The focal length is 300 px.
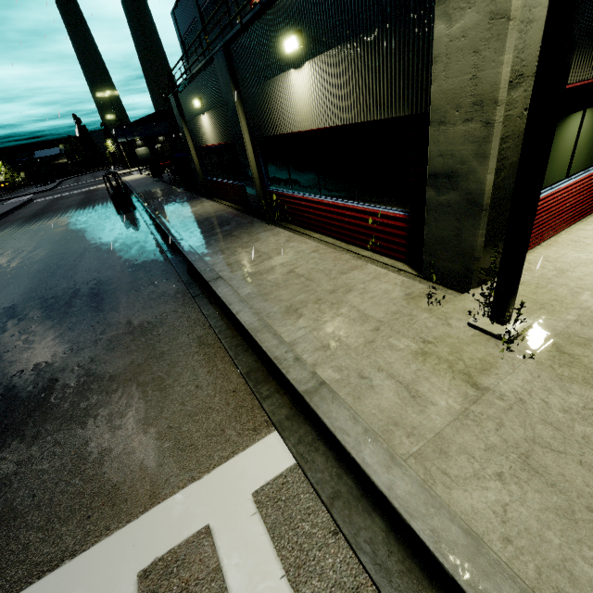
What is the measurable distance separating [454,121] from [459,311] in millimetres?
2540

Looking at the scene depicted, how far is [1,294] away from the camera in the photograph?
30.0 ft

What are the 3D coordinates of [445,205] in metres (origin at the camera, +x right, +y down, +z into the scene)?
(2.24, -1.37, 4.46)

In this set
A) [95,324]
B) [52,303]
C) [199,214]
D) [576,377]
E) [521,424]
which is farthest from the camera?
[199,214]

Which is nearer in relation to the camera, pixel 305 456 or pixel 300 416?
pixel 305 456

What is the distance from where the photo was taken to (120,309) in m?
6.80

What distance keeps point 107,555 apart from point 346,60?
742cm

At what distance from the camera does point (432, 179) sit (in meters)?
4.48

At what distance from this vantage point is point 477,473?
242 cm

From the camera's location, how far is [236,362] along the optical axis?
173 inches

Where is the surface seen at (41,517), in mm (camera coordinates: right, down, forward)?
(-2584, 2237, 3002)

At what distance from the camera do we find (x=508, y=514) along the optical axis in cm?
216

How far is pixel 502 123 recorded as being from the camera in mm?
3498

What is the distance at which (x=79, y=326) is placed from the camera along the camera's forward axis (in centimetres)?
641

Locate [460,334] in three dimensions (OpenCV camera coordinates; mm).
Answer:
(2121, 484, 3824)

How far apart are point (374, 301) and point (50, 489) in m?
4.71

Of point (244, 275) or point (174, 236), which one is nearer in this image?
point (244, 275)

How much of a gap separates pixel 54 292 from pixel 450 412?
10.2 m

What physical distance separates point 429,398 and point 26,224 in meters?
28.2

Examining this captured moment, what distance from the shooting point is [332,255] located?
6664mm

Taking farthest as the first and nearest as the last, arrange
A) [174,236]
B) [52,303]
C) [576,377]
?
[174,236], [52,303], [576,377]

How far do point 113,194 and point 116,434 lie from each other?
701 inches
